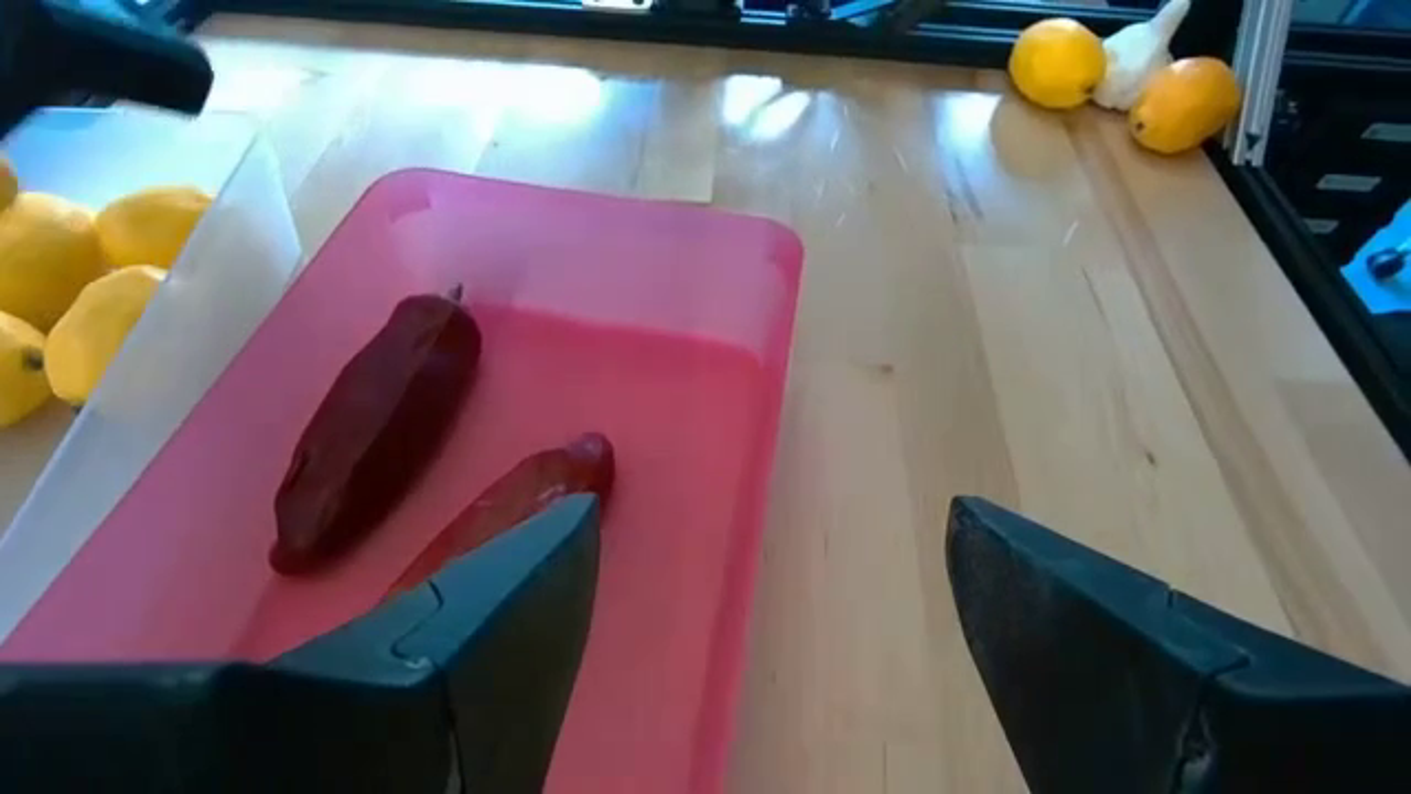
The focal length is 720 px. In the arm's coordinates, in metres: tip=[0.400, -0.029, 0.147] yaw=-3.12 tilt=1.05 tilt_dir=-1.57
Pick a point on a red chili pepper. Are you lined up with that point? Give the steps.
Red chili pepper: pixel (569, 470)
Going straight down, the gripper lands at: (726, 772)
Gap right in the image ≈ -0.058 m
Gap up in the image ≈ 0.093 m
Image right, in the arm's axes = (cos(yaw), sin(yaw)) = (cos(-3.12), sin(-3.12)) = (-1.000, -0.022)
Image up, in the arm's axes = (-sin(yaw), cos(yaw)) = (0.022, -1.000)
Move = gap right × image right + gap up × image up = -0.058 × (-1.000, -0.022) + 0.093 × (0.022, -1.000) = (0.060, -0.092) m
New position = tip + move = (0.400, -0.029) + (0.060, -0.092) = (0.460, -0.121) m
Distance to move = √(0.060² + (-0.092)²) = 0.110 m
Lined up (within 0.02 m)? 0.110 ≥ 0.02, so no
